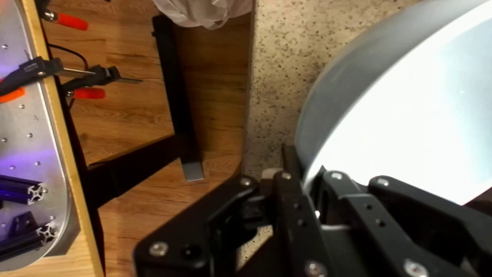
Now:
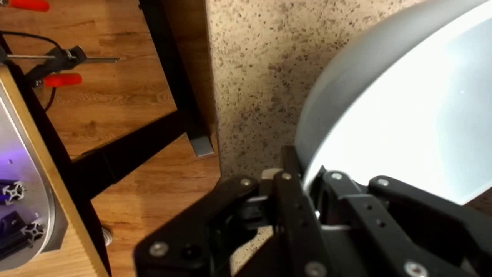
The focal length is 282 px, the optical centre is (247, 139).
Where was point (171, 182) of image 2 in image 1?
[155, 204]
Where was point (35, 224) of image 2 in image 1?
[48, 227]
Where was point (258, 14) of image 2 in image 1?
[293, 66]
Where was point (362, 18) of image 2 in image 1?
hidden
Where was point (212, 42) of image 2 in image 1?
[252, 82]
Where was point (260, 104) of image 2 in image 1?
[285, 138]
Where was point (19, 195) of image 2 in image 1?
[39, 196]
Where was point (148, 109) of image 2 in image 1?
[143, 129]
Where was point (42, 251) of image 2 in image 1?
[46, 255]
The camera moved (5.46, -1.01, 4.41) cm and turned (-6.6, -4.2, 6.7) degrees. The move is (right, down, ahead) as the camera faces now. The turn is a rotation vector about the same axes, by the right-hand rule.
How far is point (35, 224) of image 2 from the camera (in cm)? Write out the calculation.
Same point in image 1: (48, 227)
Lens distortion: small
Without the rotation = (48, 227) rotated by (6.6, 4.2, -6.7) degrees = (92, 209)
Disparity in x = 92 − 35 = 57 px
Pixels from centre = 92 − 247 = -155 px
Depth = (focal length × move right − pixels from centre × move ahead) ÷ disparity = (282 × 5.46 − (-155) × 4.41) ÷ 57 = (1539.72 − (-683.55)) ÷ 57 = 2223.27 ÷ 57 = 39.0 cm
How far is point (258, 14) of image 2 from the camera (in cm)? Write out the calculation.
Same point in image 1: (293, 66)
Lens distortion: small
Without the rotation = (293, 66) rotated by (6.6, 4.2, -6.7) degrees = (305, 22)
Disparity in x = 305 − 258 = 47 px
Pixels from centre = 305 − 247 = 58 px
Depth = (focal length × move right − pixels from centre × move ahead) ÷ disparity = (282 × 5.46 − 58 × 4.41) ÷ 47 = (1539.72 − 255.78) ÷ 47 = 1283.94 ÷ 47 = 27.3 cm
